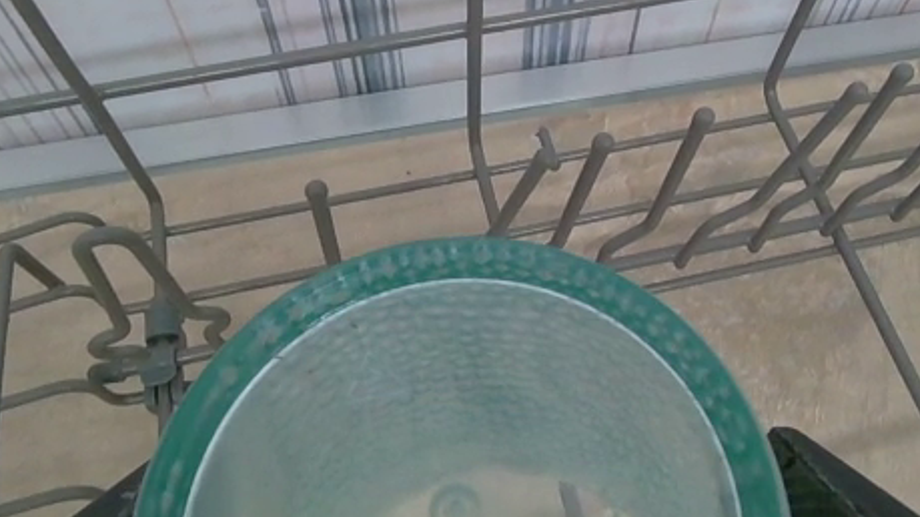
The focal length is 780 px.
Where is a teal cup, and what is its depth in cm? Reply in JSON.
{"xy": [457, 469], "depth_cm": 8.8}
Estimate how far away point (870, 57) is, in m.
0.35
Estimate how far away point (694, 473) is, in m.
0.08
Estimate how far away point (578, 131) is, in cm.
32.4
